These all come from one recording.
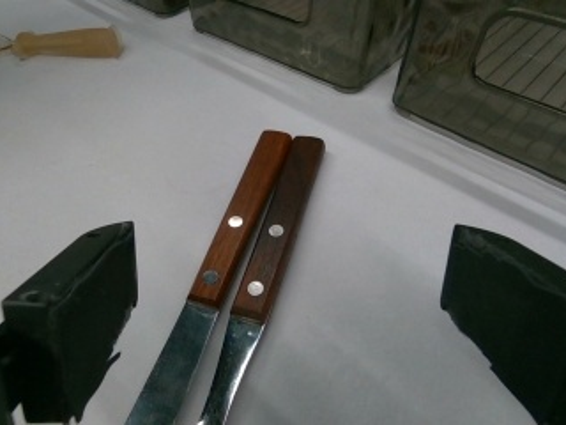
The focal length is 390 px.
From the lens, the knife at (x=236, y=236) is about 6.0 inches away.
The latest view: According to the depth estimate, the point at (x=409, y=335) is 5.4 inches from the camera.
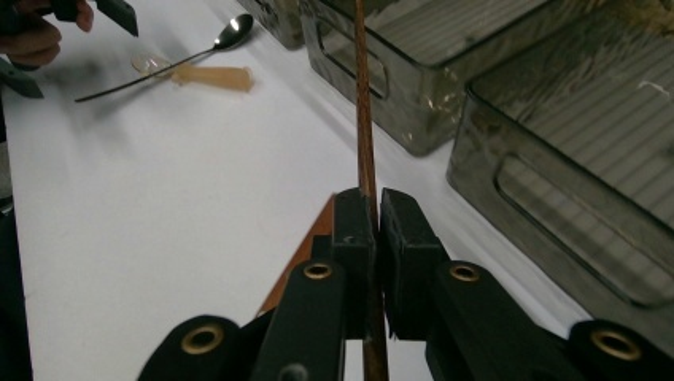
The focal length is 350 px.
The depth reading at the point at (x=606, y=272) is 7.3 inches.
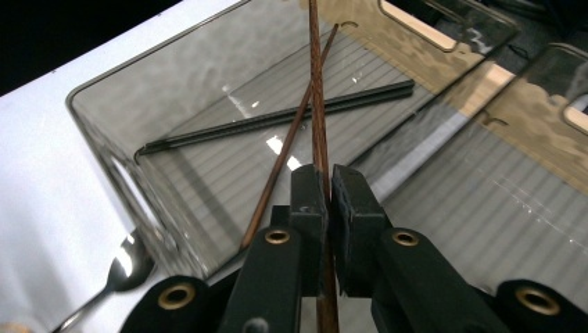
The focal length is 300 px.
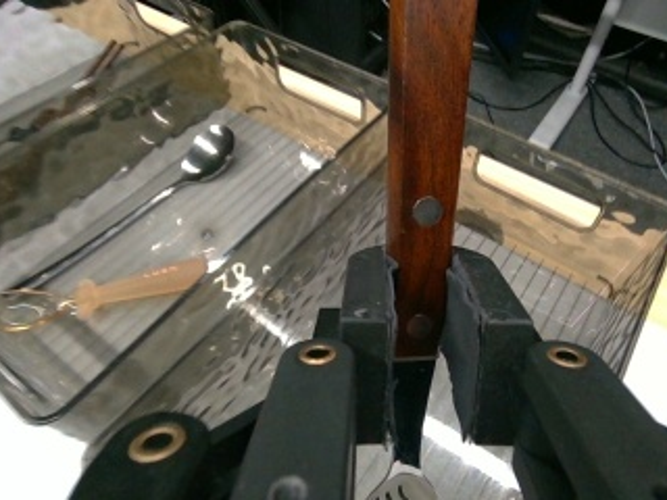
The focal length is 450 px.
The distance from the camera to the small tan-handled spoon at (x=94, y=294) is 11.2 inches.
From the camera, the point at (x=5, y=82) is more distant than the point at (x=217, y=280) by 7.6 inches.
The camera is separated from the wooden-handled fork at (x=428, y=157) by 3.2 inches.
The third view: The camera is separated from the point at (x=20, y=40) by 13.0 inches.
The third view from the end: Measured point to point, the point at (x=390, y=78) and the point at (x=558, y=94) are 5.2 inches apart.
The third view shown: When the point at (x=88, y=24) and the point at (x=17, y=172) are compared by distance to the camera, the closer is the point at (x=17, y=172).
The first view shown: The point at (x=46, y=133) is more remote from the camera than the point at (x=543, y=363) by 5.6 inches.
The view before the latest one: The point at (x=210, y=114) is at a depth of 10.7 inches.
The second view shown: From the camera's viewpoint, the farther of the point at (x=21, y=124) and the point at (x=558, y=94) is the point at (x=21, y=124).
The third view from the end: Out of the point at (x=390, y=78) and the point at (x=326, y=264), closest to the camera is the point at (x=326, y=264).
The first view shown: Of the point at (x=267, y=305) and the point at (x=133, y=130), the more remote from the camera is the point at (x=133, y=130).
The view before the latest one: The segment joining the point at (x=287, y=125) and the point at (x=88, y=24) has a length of 11.4 inches.
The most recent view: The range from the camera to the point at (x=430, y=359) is 3.8 inches.
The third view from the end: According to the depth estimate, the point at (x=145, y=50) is 14.8 inches from the camera.
